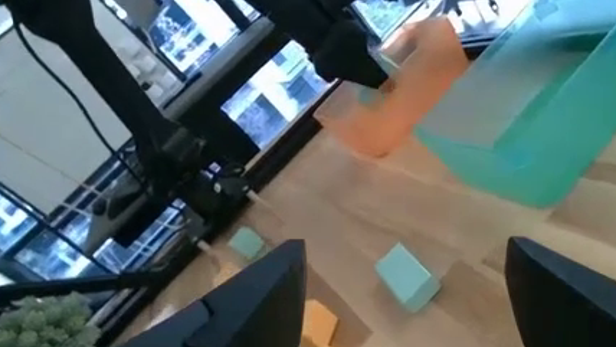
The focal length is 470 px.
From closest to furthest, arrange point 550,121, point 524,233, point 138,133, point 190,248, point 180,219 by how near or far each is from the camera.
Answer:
point 550,121
point 524,233
point 138,133
point 190,248
point 180,219

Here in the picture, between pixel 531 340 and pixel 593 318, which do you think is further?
pixel 531 340

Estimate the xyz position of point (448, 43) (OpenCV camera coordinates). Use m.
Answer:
(0.168, -0.155, 0.542)

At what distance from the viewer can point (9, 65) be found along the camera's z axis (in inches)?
118.03

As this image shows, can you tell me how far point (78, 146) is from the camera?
319.7cm

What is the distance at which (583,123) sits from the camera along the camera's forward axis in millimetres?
295

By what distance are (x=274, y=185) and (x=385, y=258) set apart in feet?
1.269

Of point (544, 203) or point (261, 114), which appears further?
point (261, 114)

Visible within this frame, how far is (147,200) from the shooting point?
3.573 feet

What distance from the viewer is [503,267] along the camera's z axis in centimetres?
30.7

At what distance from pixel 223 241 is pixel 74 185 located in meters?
2.860

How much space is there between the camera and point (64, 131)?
3.150 metres

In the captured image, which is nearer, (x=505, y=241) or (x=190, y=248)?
(x=505, y=241)

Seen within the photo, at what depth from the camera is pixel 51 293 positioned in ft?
2.329

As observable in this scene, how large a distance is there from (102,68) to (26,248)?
3.533 metres

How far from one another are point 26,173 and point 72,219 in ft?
1.296

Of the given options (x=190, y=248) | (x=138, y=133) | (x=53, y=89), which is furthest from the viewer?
(x=53, y=89)

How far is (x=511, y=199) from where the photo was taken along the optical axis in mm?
347

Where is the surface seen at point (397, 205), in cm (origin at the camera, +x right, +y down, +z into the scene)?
(9.0, 3.1, 45.7)

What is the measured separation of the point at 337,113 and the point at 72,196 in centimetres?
306.6

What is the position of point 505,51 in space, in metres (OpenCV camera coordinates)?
(0.181, -0.112, 0.409)

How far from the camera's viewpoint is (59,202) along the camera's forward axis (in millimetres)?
3229

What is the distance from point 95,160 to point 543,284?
3478 mm
